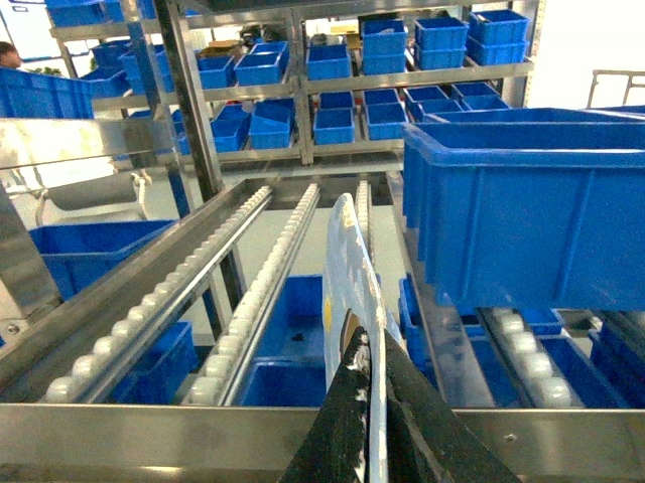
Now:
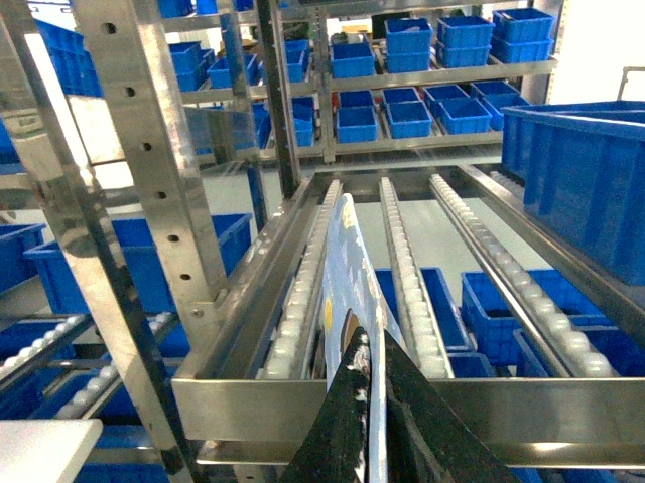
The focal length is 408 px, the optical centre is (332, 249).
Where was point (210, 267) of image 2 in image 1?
[20, 283]
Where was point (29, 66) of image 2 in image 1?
out of view
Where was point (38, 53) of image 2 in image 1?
out of view
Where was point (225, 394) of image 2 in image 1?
out of view
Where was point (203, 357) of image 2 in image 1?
out of view
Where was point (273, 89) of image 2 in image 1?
[183, 99]
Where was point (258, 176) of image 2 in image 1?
[181, 182]
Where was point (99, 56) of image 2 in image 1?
out of view
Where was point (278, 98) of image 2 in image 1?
[188, 107]
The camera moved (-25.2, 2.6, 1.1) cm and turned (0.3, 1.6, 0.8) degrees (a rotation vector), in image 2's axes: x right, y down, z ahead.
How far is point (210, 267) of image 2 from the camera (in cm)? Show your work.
In image 1: (20, 283)
Lens distortion: small
Corrected for the turn = (20, 283) rotated by (-0.3, -1.6, -0.8) degrees = (2, 290)
Parallax in x = 2 − 210 = -208 px
Pixels from centre = 2 − 332 = -330 px
Depth = (focal length × move right − pixels from centre × move ahead) ÷ parallax = (408 × (-25.2) − (-330) × 1.1) ÷ (-208) = (-10281.6 − (-363)) ÷ (-208) = -9918.6 ÷ (-208) = 47.7 cm
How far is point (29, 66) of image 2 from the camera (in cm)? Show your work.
In image 1: out of view, so can't triangulate
Estimated depth ≈ 34.0 cm
